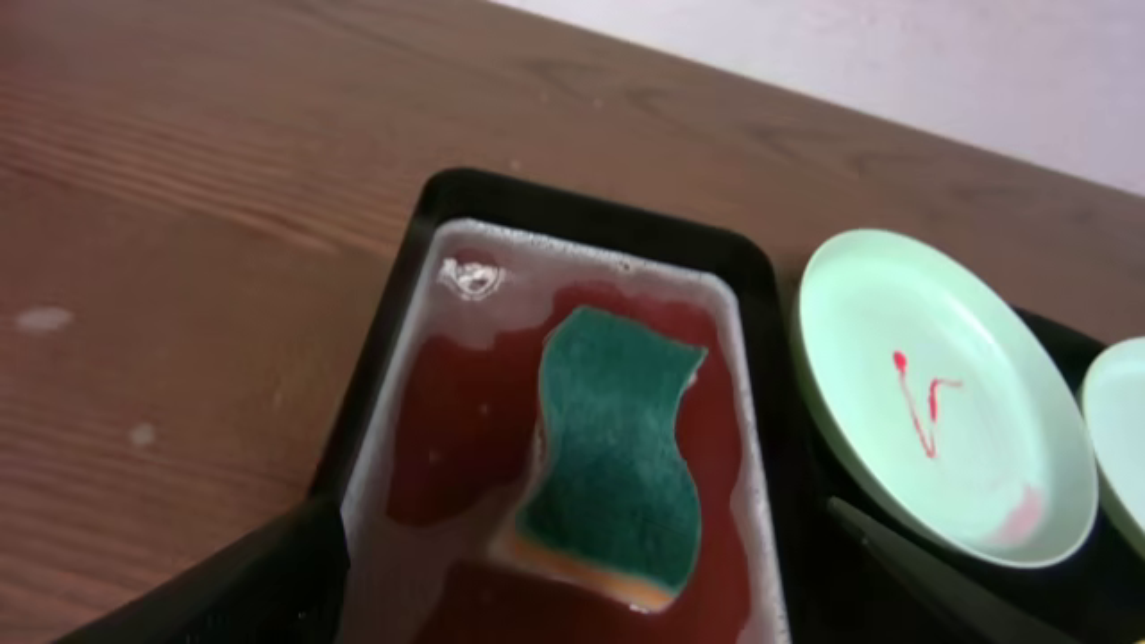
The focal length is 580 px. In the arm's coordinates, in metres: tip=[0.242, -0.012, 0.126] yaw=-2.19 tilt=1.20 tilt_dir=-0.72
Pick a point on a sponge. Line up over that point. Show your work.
Sponge: pixel (602, 528)
Going straight down, the gripper lands: below the image
Error right in the image ≈ 0.039 m
Error up in the image ≈ 0.047 m
Image right, in the arm's axes = (cos(yaw), sin(yaw)) = (cos(-2.19), sin(-2.19)) = (-0.580, -0.814)
Image up, in the arm's axes = (-sin(yaw), cos(yaw)) = (0.814, -0.580)
Move = error right × image right + error up × image up = 0.039 × (-0.580, -0.814) + 0.047 × (0.814, -0.580) = (0.016, -0.059) m
Goal = tip + move = (0.242, -0.012) + (0.016, -0.059) = (0.258, -0.071) m
Distance to move = √(0.016² + (-0.059)²) = 0.061 m
Already lined up (within 0.02 m)? 0.061 ≥ 0.02, so no
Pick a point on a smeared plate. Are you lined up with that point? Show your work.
Smeared plate: pixel (936, 392)
Going straight down, the gripper lands: below the image
Error right in the image ≈ 0.231 m
Error up in the image ≈ 0.144 m
Image right, in the arm's axes = (cos(yaw), sin(yaw)) = (cos(-2.19), sin(-2.19)) = (-0.580, -0.814)
Image up, in the arm's axes = (-sin(yaw), cos(yaw)) = (0.814, -0.580)
Move = error right × image right + error up × image up = 0.231 × (-0.580, -0.814) + 0.144 × (0.814, -0.580) = (-0.017, -0.272) m
Goal = tip + move = (0.242, -0.012) + (-0.017, -0.272) = (0.225, -0.284) m
Distance to move = √((-0.017)² + (-0.272)²) = 0.273 m
Lined up (within 0.02 m)? 0.273 ≥ 0.02, so no
